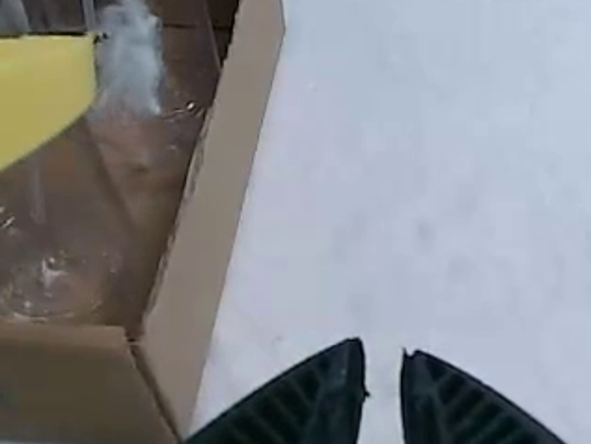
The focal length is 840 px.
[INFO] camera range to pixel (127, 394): 0.182 m
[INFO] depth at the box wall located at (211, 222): 0.216 m
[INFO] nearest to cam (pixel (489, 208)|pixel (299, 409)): pixel (299, 409)
